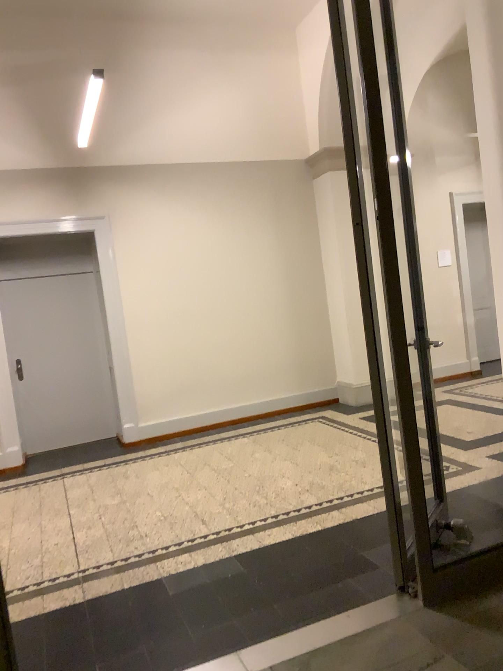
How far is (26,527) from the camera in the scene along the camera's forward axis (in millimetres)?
3963

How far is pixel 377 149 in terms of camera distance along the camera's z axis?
2391mm

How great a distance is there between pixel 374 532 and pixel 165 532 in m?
1.33

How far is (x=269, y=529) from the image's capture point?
3.46 metres

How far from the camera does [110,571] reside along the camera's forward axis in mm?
3145

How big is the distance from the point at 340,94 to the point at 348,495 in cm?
259

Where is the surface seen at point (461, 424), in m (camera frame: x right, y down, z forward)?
(1.86, 0.85, 4.94)

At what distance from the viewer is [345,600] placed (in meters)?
2.54

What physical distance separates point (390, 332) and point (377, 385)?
0.25 meters

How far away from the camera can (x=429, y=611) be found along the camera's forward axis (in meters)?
2.38

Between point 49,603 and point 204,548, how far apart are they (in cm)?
88

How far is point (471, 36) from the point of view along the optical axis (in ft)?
9.91

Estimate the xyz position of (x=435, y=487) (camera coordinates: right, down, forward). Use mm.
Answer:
(818, 706, 2475)

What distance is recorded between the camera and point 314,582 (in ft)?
8.99

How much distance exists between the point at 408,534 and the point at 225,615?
0.91 m

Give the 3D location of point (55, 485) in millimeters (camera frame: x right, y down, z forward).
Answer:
(-1722, 1381, 4922)

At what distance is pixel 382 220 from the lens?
2.38 metres

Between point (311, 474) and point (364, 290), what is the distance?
7.43 feet
